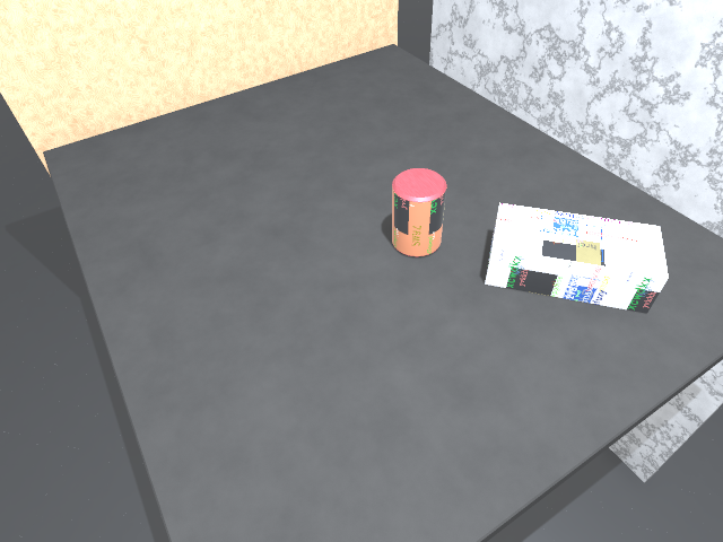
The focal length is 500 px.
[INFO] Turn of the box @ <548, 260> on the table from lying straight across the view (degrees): 16
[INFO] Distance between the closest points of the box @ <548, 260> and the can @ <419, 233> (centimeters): 7
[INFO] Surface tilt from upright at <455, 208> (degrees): 90
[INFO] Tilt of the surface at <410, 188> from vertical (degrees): 90
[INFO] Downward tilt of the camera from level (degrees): 47
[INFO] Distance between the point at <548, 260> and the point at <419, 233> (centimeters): 17
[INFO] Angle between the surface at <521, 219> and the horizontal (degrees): 0
